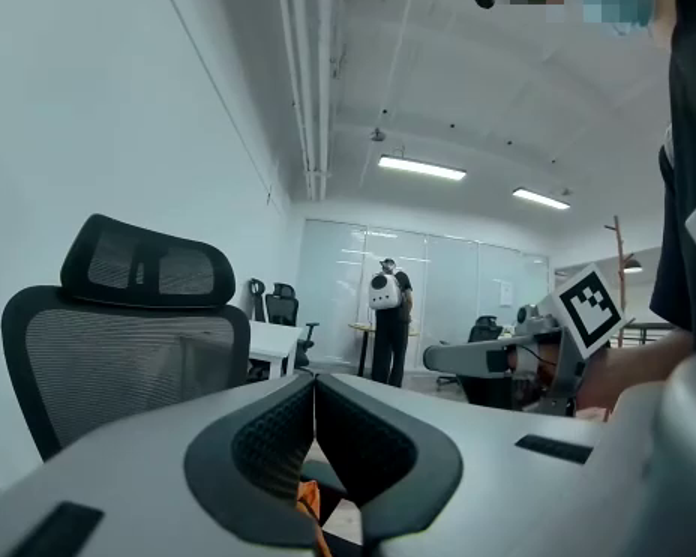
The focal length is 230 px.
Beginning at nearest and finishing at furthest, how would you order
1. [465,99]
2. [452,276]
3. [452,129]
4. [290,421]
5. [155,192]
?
[290,421] < [155,192] < [465,99] < [452,129] < [452,276]

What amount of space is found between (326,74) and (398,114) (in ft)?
6.726

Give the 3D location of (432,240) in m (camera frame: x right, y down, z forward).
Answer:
(1.592, -0.687, 4.161)

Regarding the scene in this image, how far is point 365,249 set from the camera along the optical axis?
3967 millimetres

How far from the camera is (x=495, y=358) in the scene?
18.6 cm

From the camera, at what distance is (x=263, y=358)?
1116 mm

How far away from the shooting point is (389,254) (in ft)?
13.191

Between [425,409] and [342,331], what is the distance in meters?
3.757

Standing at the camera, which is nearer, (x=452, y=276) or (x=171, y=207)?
(x=171, y=207)

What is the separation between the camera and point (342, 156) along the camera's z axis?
3.869 meters

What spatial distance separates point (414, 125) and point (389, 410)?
412.0 cm

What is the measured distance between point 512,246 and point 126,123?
5.805m

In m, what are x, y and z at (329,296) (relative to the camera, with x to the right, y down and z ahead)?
(-0.309, 0.303, 3.779)

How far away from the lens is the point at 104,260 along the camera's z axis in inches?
10.26

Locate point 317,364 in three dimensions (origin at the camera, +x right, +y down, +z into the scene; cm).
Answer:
(-48.0, 140.9, 358.8)

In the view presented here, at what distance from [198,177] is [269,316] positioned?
2027 millimetres

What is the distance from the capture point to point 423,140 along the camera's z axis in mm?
3387

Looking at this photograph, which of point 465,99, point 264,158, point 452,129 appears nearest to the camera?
point 264,158

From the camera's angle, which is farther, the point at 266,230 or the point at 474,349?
the point at 266,230

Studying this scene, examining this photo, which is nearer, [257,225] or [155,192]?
[155,192]

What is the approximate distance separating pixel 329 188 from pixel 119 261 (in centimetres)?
402.3

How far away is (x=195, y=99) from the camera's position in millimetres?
807

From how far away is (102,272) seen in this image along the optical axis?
0.258 m
